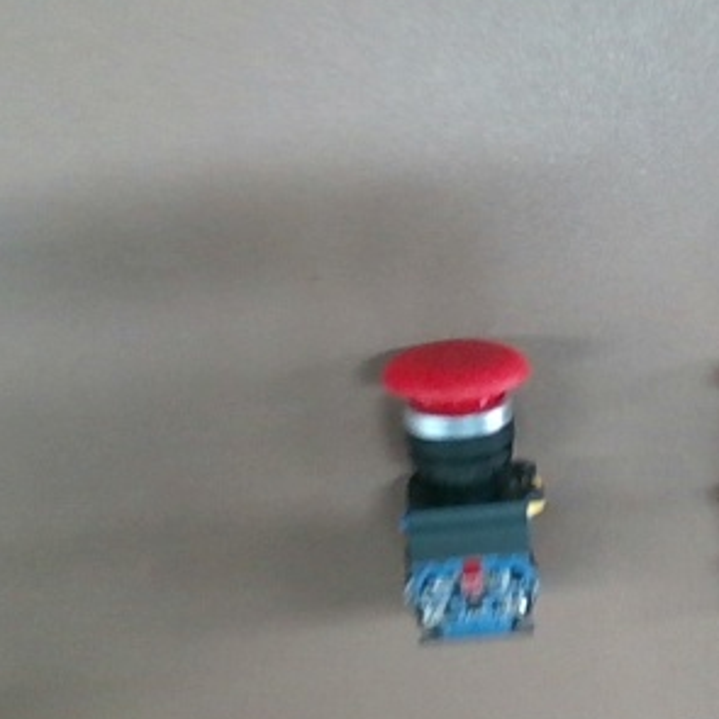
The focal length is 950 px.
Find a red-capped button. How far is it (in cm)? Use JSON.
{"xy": [454, 378], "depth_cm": 23.6}
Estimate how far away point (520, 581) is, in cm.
25.5
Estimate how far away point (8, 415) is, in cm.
26.4
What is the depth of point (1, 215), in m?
0.25
